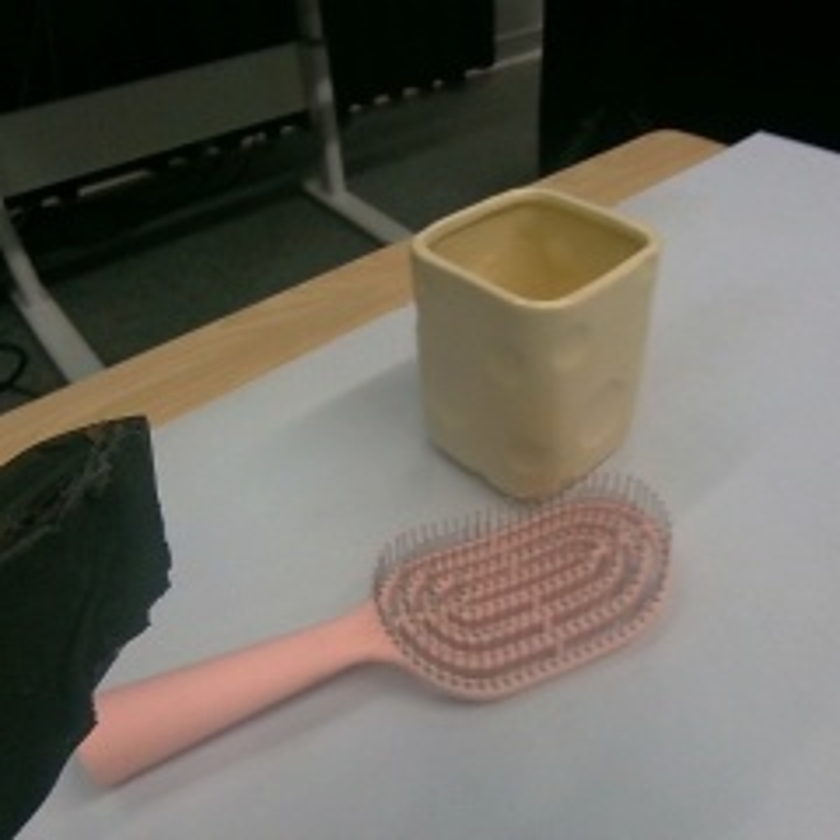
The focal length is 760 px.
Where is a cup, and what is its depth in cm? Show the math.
Location: (530, 267)
Opposite edges: (499, 487), (544, 189)
Span in the image = sqrt((544 - 499)^2 + (487 - 189)^2) = 301 px
Actual span: about 13.5 cm
Depth = focal length * actual span / span in the image = 760 * 13.5 / 301 = 34.1 cm
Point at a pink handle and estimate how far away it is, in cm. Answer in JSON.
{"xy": [187, 705], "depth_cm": 25.4}
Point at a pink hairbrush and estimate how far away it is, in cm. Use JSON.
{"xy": [516, 589], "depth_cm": 29.9}
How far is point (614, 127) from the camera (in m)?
1.317
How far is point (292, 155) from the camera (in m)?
2.172
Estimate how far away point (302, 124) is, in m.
2.227
